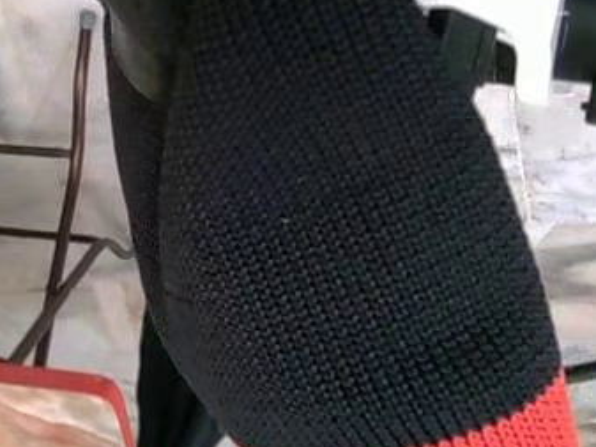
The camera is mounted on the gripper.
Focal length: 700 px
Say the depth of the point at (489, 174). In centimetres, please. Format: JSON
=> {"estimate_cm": 6.7}
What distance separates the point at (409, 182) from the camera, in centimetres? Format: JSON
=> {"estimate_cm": 6.3}
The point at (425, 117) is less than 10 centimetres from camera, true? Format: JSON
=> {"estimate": true}
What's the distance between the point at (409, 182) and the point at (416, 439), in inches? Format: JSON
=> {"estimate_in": 1.0}
